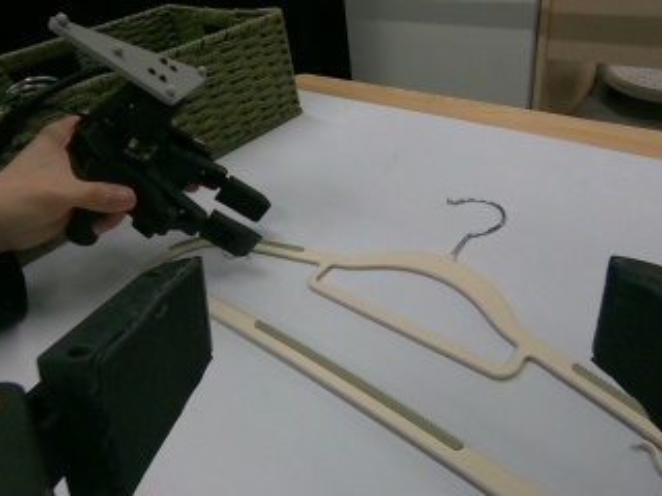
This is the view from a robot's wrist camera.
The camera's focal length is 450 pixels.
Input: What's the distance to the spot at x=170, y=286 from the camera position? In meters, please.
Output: About 0.081 meters
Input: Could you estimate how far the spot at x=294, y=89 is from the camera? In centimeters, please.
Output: About 54.8 centimeters
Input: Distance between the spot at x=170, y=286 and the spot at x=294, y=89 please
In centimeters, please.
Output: About 50.8 centimeters
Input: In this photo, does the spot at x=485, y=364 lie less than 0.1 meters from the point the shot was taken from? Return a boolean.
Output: False
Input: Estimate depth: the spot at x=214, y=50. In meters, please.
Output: About 0.465 meters
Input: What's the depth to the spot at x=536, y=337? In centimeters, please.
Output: About 25.2 centimeters
